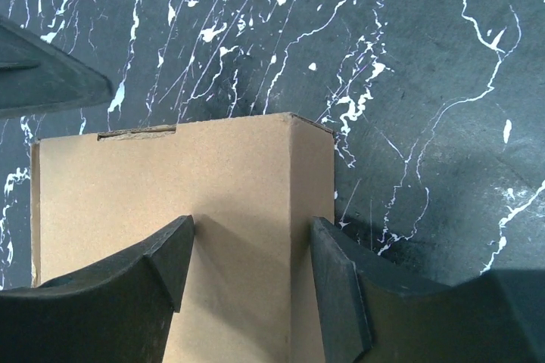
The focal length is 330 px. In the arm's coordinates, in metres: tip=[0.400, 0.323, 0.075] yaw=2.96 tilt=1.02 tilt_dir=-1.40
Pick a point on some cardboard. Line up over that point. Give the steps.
Cardboard: pixel (238, 172)
Where the gripper would land: (249, 223)
Error right in the image: about 0.002 m
Error up in the image: about 0.023 m
Image right, in the arm's axes = (cos(yaw), sin(yaw)) = (cos(2.96), sin(2.96)) = (-0.984, 0.181)
Image up, in the arm's axes = (-sin(yaw), cos(yaw)) = (-0.181, -0.984)
Move = error right * image right + error up * image up = 0.002 * (-0.984, 0.181) + 0.023 * (-0.181, -0.984) = (-0.006, -0.022) m
Goal = tip + move = (0.400, 0.323) + (-0.006, -0.022) = (0.394, 0.301) m
Length of the move = sqrt((-0.006)^2 + (-0.022)^2) = 0.023 m
Lined up already (within 0.02 m)? 0.023 >= 0.02, so no
